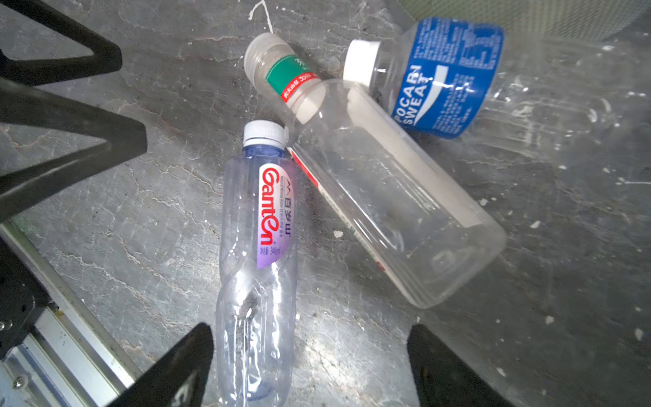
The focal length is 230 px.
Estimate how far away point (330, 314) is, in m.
0.183
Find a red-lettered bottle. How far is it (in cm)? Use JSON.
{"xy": [430, 236], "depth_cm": 11.6}
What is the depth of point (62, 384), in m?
0.216
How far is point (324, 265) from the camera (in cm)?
18.8
